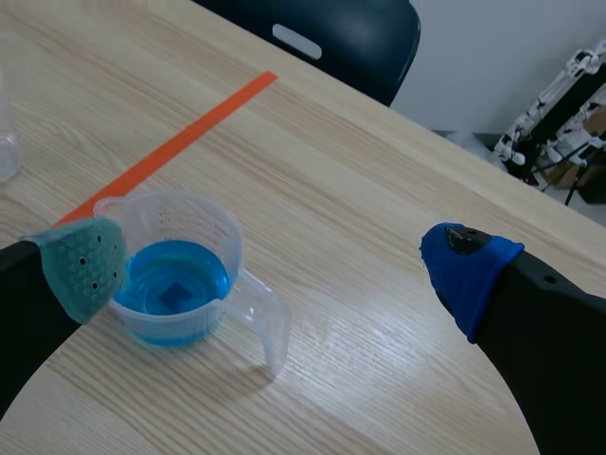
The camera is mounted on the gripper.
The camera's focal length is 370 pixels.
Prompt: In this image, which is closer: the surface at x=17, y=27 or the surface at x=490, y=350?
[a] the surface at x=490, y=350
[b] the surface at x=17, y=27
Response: a

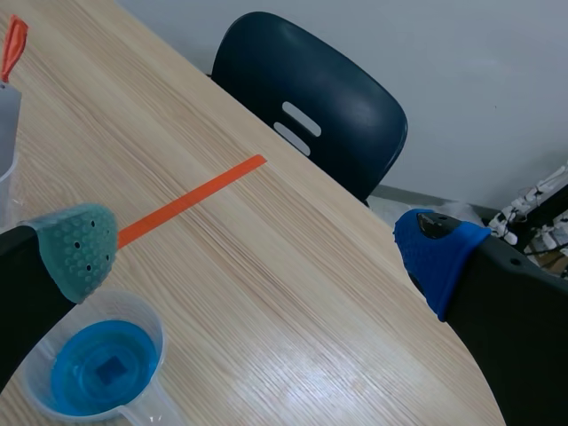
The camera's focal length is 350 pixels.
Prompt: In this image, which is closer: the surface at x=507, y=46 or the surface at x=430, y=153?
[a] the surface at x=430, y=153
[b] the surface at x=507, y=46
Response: b

